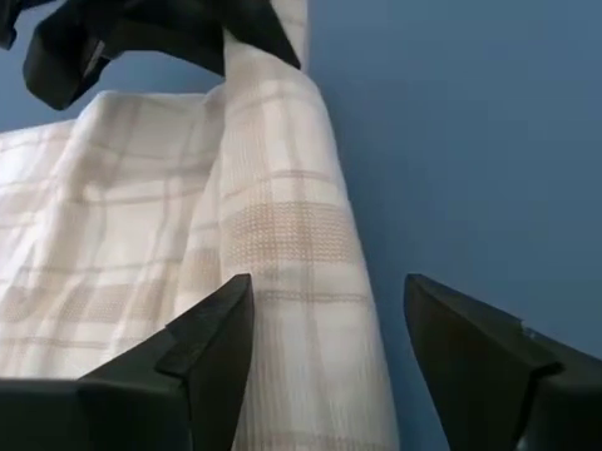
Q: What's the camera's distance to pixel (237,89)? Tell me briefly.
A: Approximately 174mm.
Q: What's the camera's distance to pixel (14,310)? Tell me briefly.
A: Approximately 190mm.
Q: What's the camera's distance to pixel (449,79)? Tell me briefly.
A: Approximately 233mm.
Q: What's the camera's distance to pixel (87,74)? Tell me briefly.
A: Approximately 220mm.
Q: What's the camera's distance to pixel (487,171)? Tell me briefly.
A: Approximately 186mm.
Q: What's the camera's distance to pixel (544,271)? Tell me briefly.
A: Approximately 151mm.
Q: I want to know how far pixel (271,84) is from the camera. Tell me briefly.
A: About 170mm.
